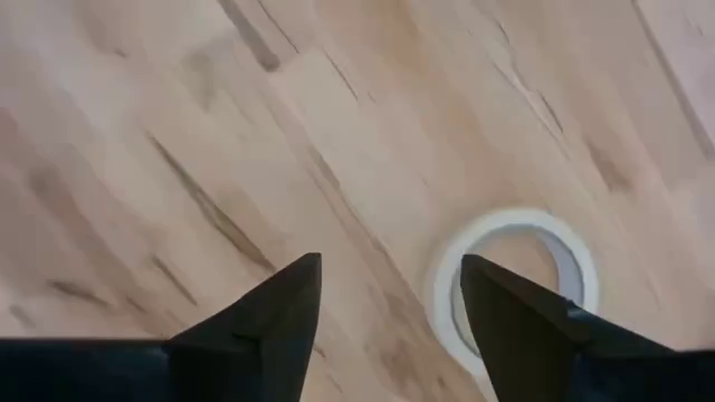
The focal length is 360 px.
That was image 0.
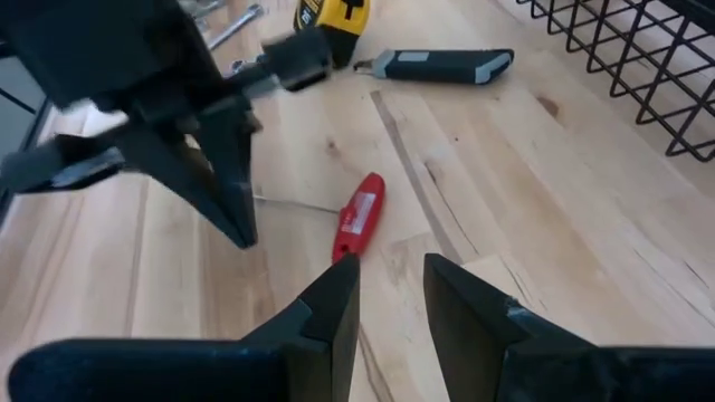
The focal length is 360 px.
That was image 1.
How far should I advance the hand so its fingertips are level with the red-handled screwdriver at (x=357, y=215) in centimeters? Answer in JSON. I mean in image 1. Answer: {"value_cm": 14.3}
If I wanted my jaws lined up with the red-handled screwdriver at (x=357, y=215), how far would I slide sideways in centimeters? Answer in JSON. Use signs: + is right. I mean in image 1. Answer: {"right_cm": -1.1}
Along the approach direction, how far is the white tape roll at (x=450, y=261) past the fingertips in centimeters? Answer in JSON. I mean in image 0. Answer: {"value_cm": 7.8}
